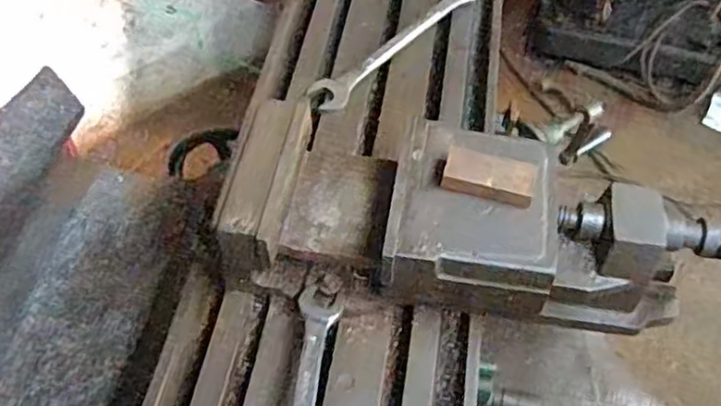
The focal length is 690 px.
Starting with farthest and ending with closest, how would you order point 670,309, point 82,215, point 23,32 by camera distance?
point 23,32 > point 82,215 > point 670,309

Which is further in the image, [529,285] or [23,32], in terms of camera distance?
[23,32]

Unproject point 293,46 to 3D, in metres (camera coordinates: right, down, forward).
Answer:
(-0.077, -0.181, 0.806)

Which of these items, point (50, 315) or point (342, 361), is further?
point (50, 315)

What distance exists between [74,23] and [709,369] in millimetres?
1683

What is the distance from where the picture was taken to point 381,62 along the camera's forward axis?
782mm

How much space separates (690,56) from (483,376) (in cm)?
163.4

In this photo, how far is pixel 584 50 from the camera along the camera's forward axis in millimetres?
1973

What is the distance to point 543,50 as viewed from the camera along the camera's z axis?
2004mm

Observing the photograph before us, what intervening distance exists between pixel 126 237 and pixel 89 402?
0.678ft

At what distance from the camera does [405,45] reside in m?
0.803

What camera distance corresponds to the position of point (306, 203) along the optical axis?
59.2 centimetres

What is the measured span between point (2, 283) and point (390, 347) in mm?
469

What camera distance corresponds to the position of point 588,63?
2.005m

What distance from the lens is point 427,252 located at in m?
0.516

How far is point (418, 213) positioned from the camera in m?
0.535

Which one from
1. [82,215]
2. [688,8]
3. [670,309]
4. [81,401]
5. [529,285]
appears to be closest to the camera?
[529,285]

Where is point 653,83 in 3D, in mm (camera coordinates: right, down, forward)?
(866, -352, 1988)

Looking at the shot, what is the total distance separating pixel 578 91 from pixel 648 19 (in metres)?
0.275

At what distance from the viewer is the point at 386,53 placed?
31.02 inches

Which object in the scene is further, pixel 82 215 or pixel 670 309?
pixel 82 215

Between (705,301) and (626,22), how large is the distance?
2.676ft

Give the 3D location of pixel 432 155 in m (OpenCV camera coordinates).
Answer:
(0.061, -0.039, 0.575)
